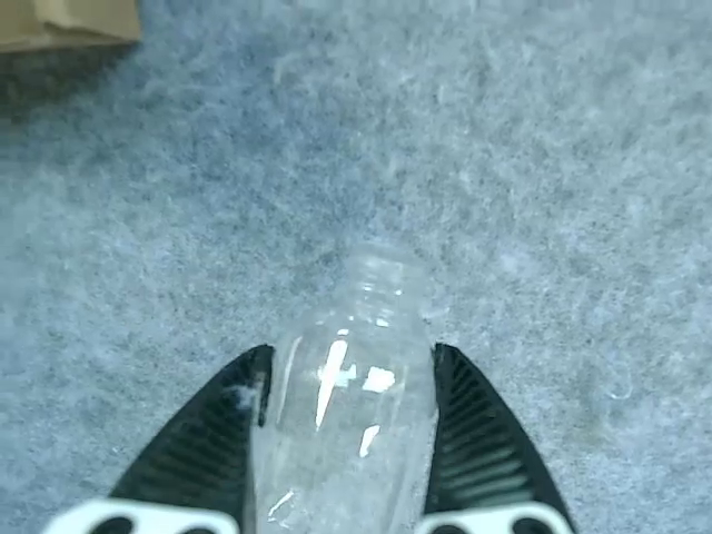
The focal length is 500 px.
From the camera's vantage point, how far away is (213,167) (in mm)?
149

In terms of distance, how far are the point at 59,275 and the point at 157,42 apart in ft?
0.262

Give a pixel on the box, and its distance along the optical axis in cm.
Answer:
[67, 22], 9.8 cm

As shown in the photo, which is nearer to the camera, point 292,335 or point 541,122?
point 541,122

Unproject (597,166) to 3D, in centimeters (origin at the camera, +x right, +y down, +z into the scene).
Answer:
(6.7, -3.0, 14.8)

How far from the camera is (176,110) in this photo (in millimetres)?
143

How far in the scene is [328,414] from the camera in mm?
158

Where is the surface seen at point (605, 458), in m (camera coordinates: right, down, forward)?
(0.087, 0.070, 0.185)

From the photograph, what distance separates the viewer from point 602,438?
7.16 inches

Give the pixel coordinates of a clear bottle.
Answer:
[346,413]

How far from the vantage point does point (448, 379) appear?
0.370ft

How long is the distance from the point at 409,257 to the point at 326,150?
42mm

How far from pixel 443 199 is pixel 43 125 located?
0.388 ft

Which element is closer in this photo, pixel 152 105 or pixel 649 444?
pixel 152 105

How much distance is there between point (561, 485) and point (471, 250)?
10.2cm

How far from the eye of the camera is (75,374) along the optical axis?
175mm

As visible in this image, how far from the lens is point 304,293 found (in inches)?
6.42

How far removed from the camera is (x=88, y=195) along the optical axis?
0.152 m
